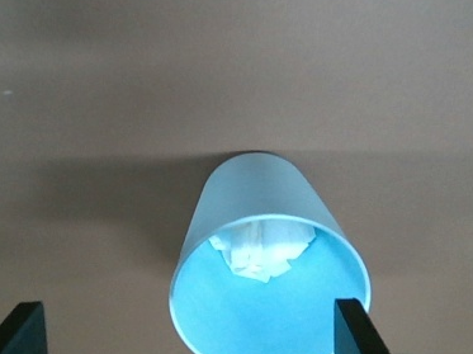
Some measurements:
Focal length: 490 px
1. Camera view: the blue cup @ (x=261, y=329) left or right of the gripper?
right
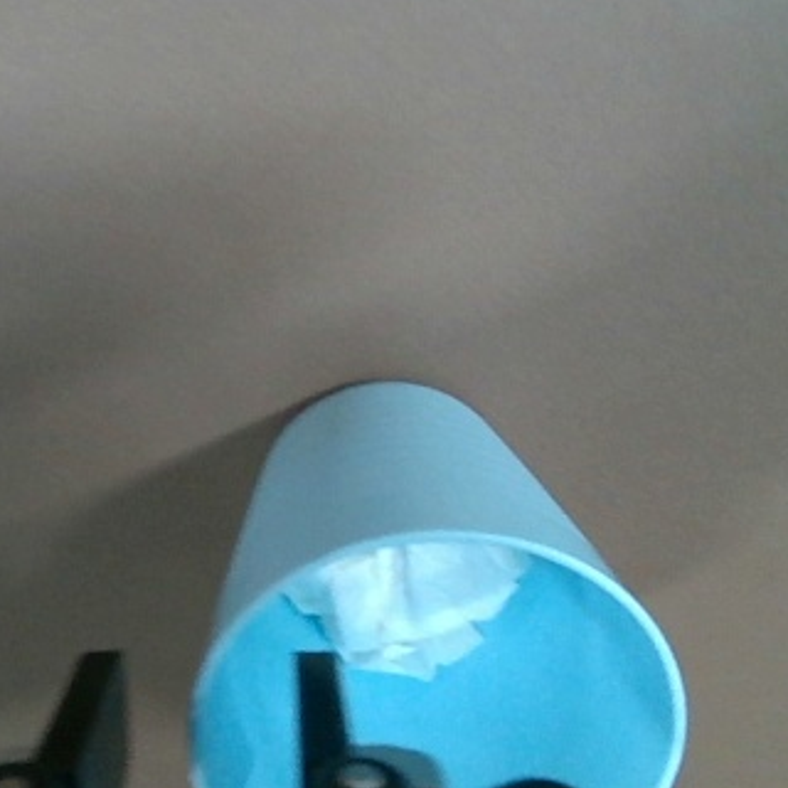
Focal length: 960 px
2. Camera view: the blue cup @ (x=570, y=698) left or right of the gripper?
right
